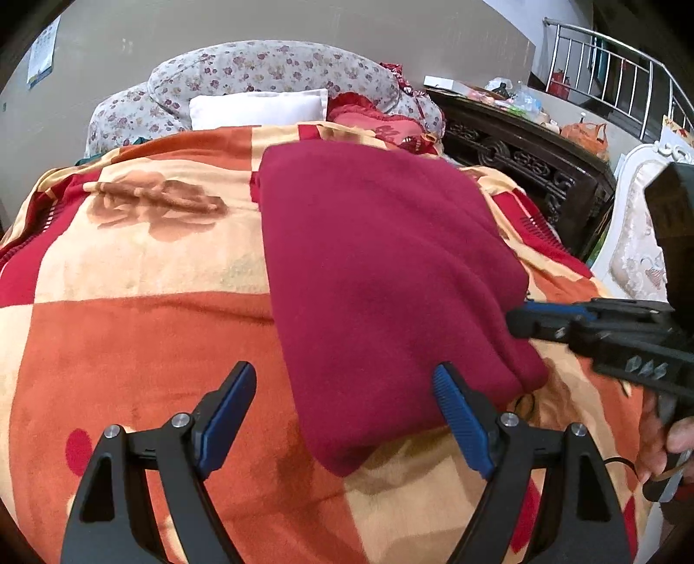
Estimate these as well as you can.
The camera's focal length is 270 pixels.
How far is the maroon garment @ (382, 269) from me, looking through this camera? Tell me briefly.
=> Roughly 5in.
Distance of pixel (332, 368) from the lens? Tell me briefly.
=> Its depth is about 5in.
how much further back is pixel (423, 142) compared to pixel (353, 171)
Tell me briefly.
=> About 22in further away.
Pixel (344, 354) and pixel (414, 96): how much farther off is the second one? Tell me briefly.
=> by 28in
Compute the depth of pixel (181, 332) in camera coordinates. Tell me briefly.
=> Depth: 6in.
Q: distance between the maroon garment @ (382, 269) and pixel (181, 332)? Tell me briefly.
=> Estimated: 5in.
